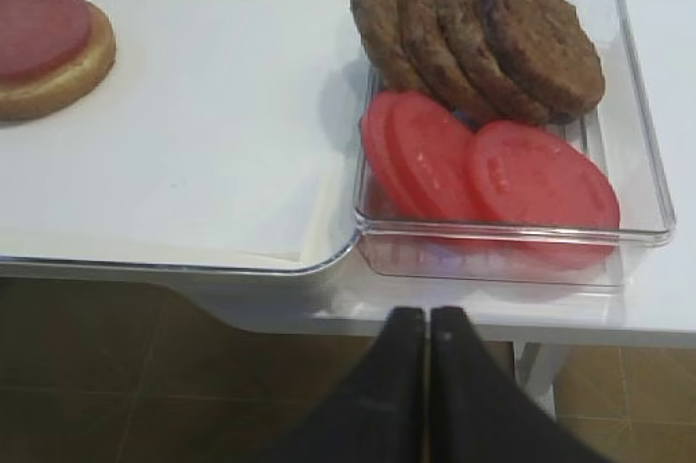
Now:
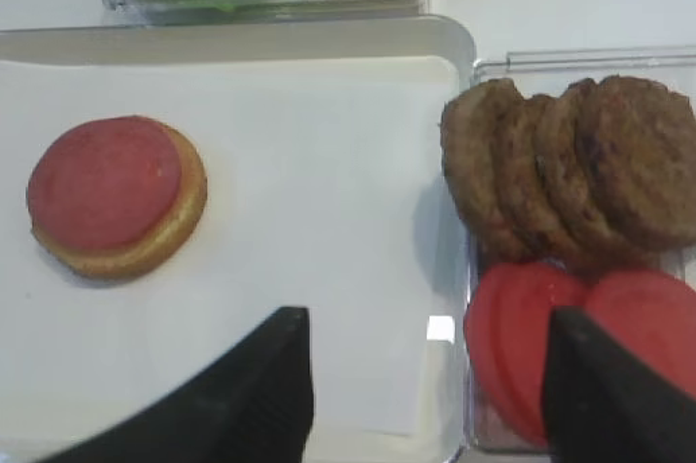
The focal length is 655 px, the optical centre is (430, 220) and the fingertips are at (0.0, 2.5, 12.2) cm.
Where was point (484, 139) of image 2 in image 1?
out of view
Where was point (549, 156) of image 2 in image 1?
[450, 7]
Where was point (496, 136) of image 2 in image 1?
out of view
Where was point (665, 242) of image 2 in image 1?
[549, 91]
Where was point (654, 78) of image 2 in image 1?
out of view
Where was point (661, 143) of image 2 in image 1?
[549, 26]
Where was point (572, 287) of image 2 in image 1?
[464, 130]
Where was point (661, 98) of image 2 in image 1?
out of view
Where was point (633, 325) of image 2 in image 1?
[518, 162]
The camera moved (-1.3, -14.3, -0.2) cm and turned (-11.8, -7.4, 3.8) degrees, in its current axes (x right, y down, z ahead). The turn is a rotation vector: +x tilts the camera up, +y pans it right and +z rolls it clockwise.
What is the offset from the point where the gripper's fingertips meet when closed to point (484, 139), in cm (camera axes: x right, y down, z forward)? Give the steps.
Same point in image 1: out of view, so can't triangulate
Depth by eye: about 30.4 cm
Right of the camera = (x - centre x) * depth / focal length = (484 - 430) * 30.4 / 655 = 2.5 cm
Down from the camera = (y - centre y) * depth / focal length = (139 - 220) * 30.4 / 655 = -3.8 cm
From the fingertips = (right, down, depth) - fingertips = (2.5, -3.8, 30.4) - (0.0, 2.5, 12.2) = (2.5, -6.3, 18.2) cm
Would closing now pinch that exact spot? no
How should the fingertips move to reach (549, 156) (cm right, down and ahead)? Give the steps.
Same point in image 1: (450, 7)
Lens distortion: small
Without the rotation = (450, 7) rotated by (11.8, 7.4, -3.8) degrees = (521, -163)
Parallax in y = -163 - 156 = -319 px
Pixels from centre = -163 - 220 = -383 px
Depth = (focal length * move down - pixels from centre * move ahead) / parallax = (655 * (-14.3) - (-383) * (-0.2)) / (-319) = (-9366.5 - 76.6) / (-319) = -9443.1 / (-319) = 29.6 cm
Right of the camera = (x - centre x) * depth / focal length = (549 - 430) * 29.6 / 655 = 5.4 cm
Down from the camera = (y - centre y) * depth / focal length = (156 - 220) * 29.6 / 655 = -2.9 cm
From the fingertips = (right, down, depth) - fingertips = (5.4, -2.9, 29.6) - (0.0, 2.5, 12.2) = (5.4, -5.4, 17.4) cm
Would closing now pinch that exact spot? no
